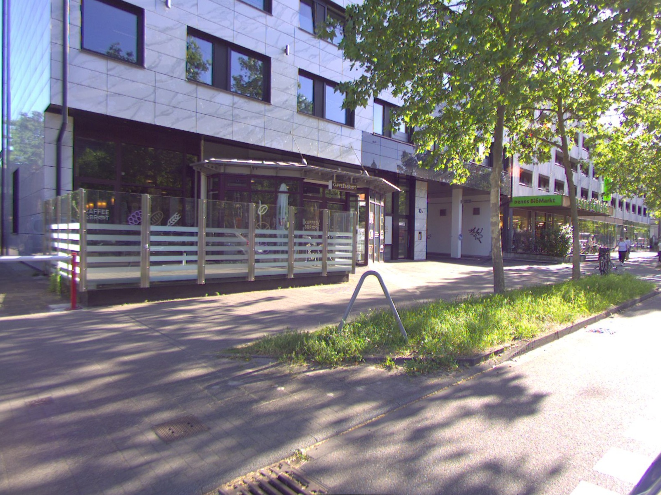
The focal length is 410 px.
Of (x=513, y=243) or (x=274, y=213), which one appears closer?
(x=274, y=213)

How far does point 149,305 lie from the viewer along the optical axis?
26.0ft

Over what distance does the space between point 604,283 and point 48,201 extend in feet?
45.9

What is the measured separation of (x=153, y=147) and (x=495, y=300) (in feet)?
37.6

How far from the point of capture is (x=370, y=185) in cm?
1651

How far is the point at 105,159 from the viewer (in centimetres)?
1313

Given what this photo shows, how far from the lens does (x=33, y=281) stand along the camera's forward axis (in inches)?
396

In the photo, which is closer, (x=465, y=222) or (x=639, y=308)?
(x=639, y=308)

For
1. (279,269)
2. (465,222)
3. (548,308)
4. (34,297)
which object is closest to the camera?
(548,308)

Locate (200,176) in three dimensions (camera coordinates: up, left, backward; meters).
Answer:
(2.34, 4.39, -14.16)

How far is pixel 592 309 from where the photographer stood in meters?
8.03

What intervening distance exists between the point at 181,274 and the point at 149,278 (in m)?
0.65

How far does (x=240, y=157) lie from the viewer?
14.3 metres

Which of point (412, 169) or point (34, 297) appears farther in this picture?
point (412, 169)

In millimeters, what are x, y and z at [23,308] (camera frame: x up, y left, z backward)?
(-1035, 5396, -7505)

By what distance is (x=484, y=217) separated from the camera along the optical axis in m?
28.1

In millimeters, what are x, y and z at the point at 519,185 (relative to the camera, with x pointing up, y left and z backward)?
(4977, -15675, -33132)

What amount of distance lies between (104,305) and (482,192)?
25.5 metres

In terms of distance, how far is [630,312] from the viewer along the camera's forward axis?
333 inches

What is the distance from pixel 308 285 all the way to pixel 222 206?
453 centimetres

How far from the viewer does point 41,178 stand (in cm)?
1125

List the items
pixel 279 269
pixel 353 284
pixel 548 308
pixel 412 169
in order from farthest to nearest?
pixel 412 169
pixel 353 284
pixel 279 269
pixel 548 308

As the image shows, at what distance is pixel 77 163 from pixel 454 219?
20.0m
